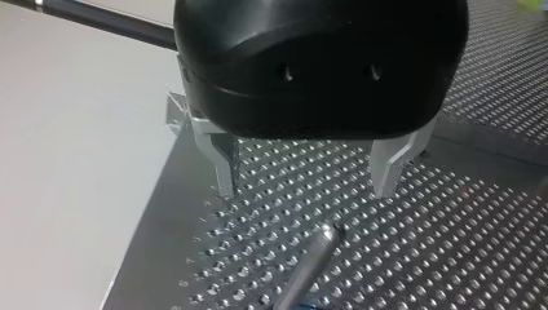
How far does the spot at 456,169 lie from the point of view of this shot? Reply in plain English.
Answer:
Measured from the camera, the spot at 456,169 is 48.9 centimetres away.
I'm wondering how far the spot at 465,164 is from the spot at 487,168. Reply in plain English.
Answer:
The spot at 487,168 and the spot at 465,164 are 3.2 centimetres apart.
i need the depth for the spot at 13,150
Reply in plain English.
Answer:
The spot at 13,150 lies at roughly 34.6 centimetres from the camera.
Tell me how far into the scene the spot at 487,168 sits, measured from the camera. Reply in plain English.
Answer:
The distance from the camera to the spot at 487,168 is 50.8 centimetres.
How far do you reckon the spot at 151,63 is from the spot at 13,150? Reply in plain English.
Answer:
Measured point to point, the spot at 151,63 and the spot at 13,150 are 19.8 centimetres apart.
